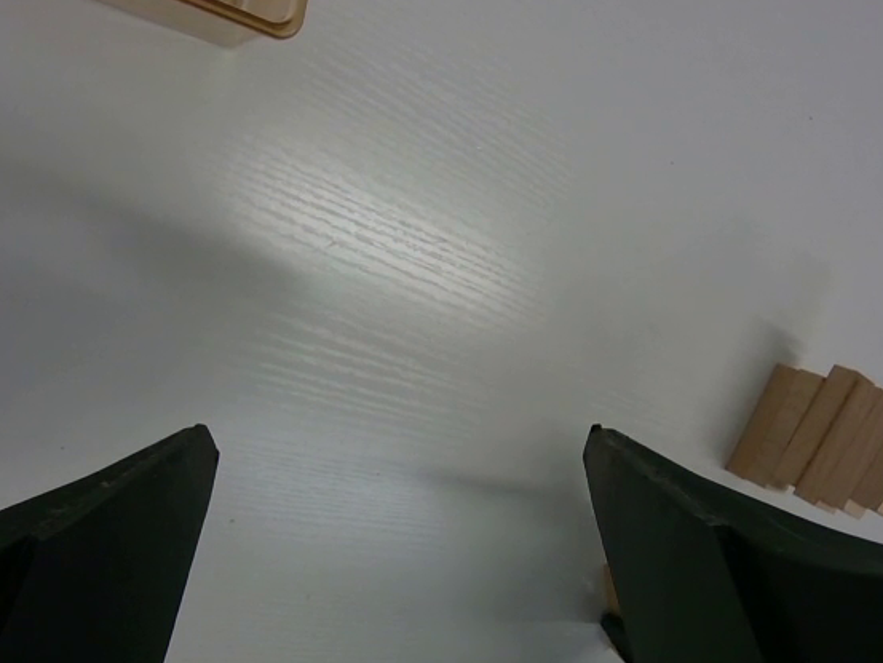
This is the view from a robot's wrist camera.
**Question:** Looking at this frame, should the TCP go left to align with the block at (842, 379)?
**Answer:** No

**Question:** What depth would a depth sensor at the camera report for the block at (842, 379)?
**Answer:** Roughly 0.354 m

